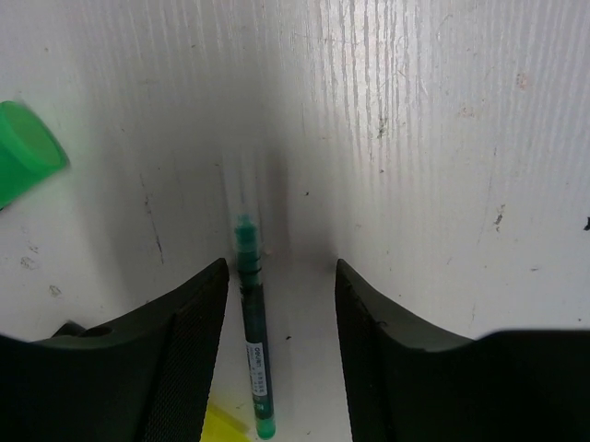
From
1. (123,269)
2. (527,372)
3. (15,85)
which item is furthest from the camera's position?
(123,269)

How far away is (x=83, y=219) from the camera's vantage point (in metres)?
0.142

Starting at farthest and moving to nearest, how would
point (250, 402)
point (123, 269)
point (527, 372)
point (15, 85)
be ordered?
point (250, 402) > point (123, 269) > point (15, 85) > point (527, 372)

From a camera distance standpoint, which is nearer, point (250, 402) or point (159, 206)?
point (159, 206)

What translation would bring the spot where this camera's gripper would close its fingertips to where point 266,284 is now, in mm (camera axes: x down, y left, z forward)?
(8, 6, 4)

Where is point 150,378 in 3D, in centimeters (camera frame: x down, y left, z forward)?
(3.0, 2.8, 7.0)

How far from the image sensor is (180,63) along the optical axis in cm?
12.2

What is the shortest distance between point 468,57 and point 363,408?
0.382 feet

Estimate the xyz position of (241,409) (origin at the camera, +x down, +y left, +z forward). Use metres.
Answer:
(0.091, 0.027, 0.178)

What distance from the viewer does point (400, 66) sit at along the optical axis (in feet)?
0.406

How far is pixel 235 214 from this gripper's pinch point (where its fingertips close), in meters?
0.028

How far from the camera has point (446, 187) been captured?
0.139 meters

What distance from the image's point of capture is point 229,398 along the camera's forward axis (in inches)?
6.92

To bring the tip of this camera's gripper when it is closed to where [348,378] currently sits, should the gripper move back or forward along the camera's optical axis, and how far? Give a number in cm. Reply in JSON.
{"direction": "back", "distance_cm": 4.4}

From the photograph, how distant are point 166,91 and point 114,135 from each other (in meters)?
0.026

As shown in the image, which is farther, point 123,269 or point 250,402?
point 250,402

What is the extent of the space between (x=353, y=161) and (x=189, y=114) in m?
0.062

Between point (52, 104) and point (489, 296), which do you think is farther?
point (489, 296)

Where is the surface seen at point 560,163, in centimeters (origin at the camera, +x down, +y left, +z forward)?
(-2.4, -10.2, 13.7)

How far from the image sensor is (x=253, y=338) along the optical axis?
0.155 metres

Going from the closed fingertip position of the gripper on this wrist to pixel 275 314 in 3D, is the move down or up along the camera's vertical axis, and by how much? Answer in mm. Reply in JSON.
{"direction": "down", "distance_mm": 22}

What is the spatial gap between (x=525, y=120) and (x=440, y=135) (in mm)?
31

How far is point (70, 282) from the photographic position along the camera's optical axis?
151 mm

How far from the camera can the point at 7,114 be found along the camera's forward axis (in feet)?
0.379

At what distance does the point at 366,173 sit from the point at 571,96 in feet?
0.253

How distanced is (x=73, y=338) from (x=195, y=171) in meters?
0.079

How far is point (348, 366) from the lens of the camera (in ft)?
0.345
